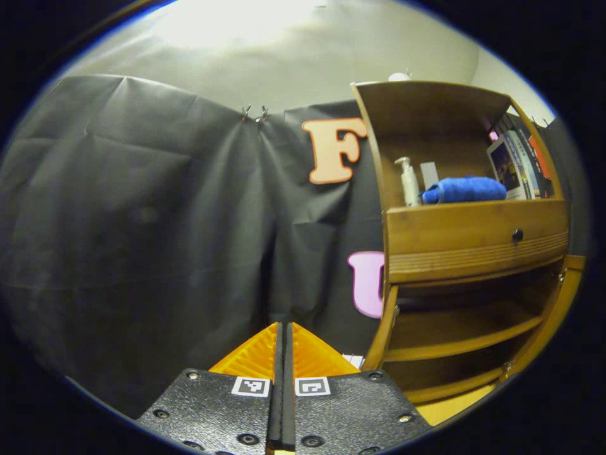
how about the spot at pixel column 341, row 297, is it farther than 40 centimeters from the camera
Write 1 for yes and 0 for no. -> 1
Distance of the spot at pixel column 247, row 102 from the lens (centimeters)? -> around 81.3 centimeters
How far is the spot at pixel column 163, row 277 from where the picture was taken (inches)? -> around 14.9 inches
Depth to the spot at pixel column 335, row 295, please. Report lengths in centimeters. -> around 72.4 centimeters
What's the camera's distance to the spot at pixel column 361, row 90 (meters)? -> around 0.418 meters
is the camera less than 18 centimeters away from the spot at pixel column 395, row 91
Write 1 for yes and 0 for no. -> 0
